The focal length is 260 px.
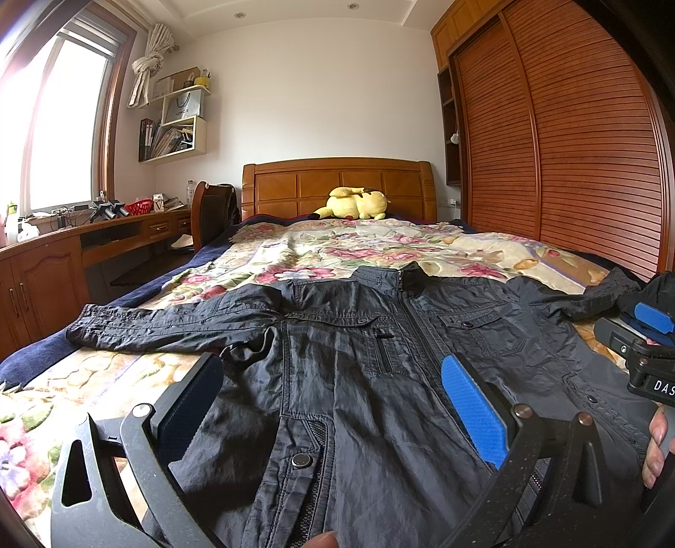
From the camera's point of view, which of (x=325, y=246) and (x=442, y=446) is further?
(x=325, y=246)

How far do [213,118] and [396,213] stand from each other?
62.63 inches

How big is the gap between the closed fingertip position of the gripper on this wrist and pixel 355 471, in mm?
99

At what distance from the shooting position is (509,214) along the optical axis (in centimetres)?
109.2

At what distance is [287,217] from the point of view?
176.1 centimetres

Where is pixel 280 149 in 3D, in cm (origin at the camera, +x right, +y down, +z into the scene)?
(-36.7, -98.2, 170.3)

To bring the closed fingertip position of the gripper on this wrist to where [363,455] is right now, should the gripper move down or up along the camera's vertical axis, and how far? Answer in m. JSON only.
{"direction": "down", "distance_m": 0.091}

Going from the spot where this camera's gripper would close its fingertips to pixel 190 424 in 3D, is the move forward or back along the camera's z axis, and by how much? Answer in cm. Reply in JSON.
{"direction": "back", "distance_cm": 5.5}

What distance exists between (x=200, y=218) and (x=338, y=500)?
1.245 meters

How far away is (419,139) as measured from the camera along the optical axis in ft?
5.678

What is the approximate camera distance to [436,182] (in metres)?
1.840

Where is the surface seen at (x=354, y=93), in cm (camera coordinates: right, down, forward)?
(17.7, -144.6, 159.3)

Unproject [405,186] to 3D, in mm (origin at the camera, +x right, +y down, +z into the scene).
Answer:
(551, -715, 1773)

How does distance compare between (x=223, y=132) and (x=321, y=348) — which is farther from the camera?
(x=223, y=132)

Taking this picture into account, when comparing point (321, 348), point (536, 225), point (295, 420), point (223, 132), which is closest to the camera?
point (295, 420)

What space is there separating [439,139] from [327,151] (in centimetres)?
92.7

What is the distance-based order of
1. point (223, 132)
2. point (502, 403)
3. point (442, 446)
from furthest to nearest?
point (223, 132) → point (442, 446) → point (502, 403)

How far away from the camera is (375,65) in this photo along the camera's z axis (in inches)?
59.80

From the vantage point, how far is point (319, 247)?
107.7 centimetres

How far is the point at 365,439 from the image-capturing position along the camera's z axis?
0.176 meters

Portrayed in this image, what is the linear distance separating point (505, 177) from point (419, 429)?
55.99 inches

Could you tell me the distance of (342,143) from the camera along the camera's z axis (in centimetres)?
171.8

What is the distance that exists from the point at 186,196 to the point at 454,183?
2.104m

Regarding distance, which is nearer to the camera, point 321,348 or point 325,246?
point 321,348

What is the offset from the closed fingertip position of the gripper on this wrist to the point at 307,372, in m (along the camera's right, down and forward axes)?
(-0.026, 0.067, 0.152)

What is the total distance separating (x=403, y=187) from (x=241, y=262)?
1357 mm

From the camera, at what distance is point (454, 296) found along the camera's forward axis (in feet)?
1.611
